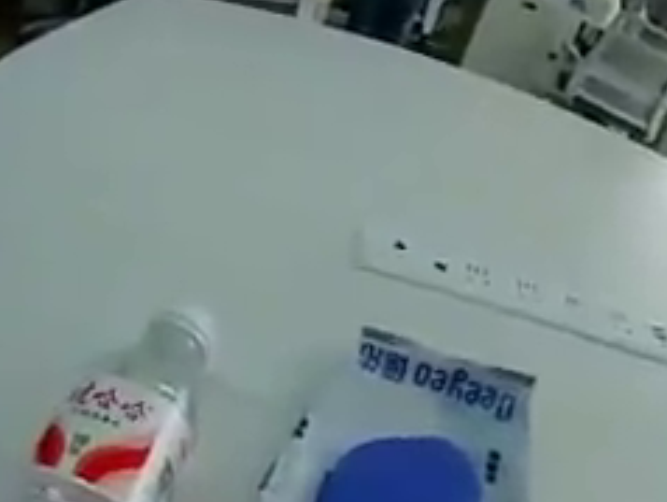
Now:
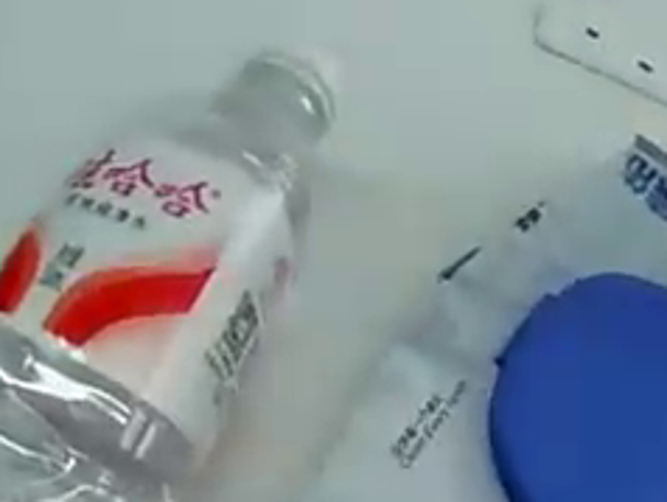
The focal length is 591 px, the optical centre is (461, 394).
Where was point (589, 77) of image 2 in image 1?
[389, 283]
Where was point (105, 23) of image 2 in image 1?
[52, 262]
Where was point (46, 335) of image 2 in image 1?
[75, 478]
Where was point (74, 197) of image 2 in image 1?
[76, 408]
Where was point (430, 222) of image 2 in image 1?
[273, 411]
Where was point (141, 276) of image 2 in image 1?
[119, 450]
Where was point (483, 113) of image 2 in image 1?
[310, 329]
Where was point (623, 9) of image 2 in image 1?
[430, 215]
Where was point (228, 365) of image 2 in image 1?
[161, 496]
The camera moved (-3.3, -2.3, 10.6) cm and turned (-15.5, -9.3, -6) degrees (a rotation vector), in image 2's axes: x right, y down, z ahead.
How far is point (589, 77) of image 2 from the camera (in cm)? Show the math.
Match in image 1: (389, 283)
Lens distortion: too large to triangulate
Depth ≈ 25.2 cm
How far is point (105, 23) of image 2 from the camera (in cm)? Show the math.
Match in image 1: (52, 262)
Lens distortion: too large to triangulate
Depth ≈ 17.9 cm
